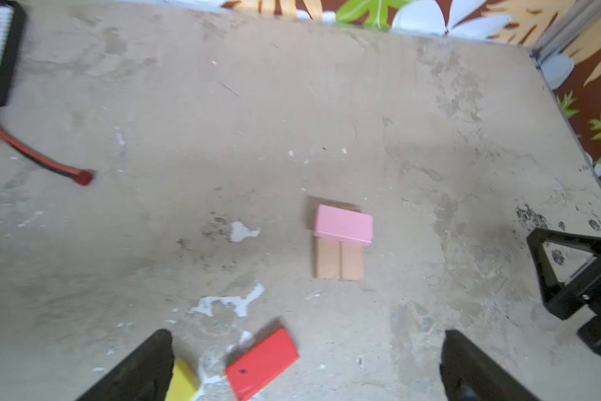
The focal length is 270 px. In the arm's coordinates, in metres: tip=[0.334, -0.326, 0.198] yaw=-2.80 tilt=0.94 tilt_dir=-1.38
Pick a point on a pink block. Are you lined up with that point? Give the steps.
Pink block: at (342, 224)
Going straight down, the gripper lands at: (267, 343)
Gap right in the picture ≈ 0.071 m
Gap up in the picture ≈ 0.102 m
Picture right, in the arm's axes = (cos(yaw), sin(yaw)) = (cos(-2.80), sin(-2.80)) = (-0.942, -0.335)
Picture up, in the arm's axes = (-sin(yaw), cos(yaw)) = (0.335, -0.942)
Move = gap right · picture right + gap up · picture up = 0.071 · (-0.942, -0.335) + 0.102 · (0.335, -0.942) = (-0.033, -0.120) m
Goal = tip + move = (0.334, -0.326) + (-0.033, -0.120) = (0.301, -0.446) m
Length of the move = √((-0.033)² + (-0.120)²) = 0.124 m
Lined up (within 0.02 m)? 0.124 ≥ 0.02, so no
